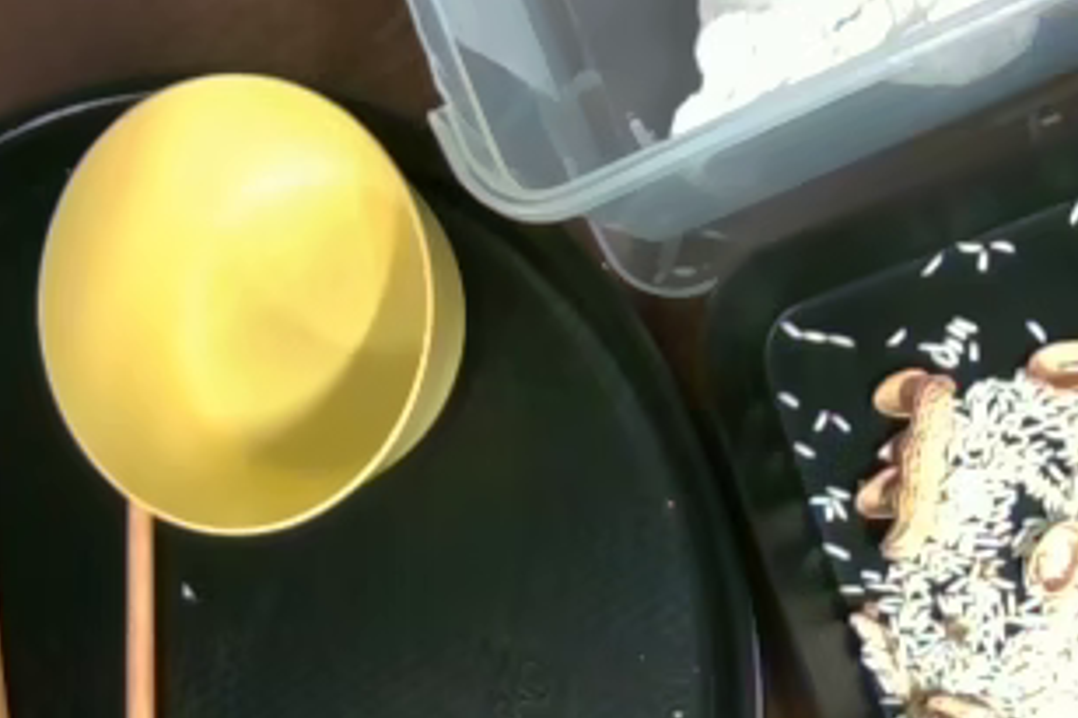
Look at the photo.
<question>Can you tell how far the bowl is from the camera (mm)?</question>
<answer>The estimated depth of the bowl from the camera is 342 millimetres.</answer>
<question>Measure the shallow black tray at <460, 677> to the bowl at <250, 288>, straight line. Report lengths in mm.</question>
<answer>The real-world distance between the shallow black tray at <460, 677> and the bowl at <250, 288> is approximately 133 millimetres.</answer>
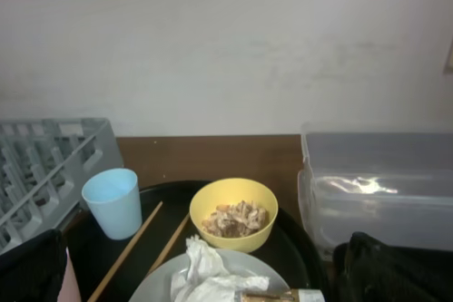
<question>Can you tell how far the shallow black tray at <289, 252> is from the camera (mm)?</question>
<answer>The estimated depth of the shallow black tray at <289, 252> from the camera is 380 millimetres.</answer>
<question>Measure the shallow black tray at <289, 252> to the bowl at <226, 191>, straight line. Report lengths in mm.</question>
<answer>The real-world distance between the shallow black tray at <289, 252> and the bowl at <226, 191> is approximately 125 millimetres.</answer>
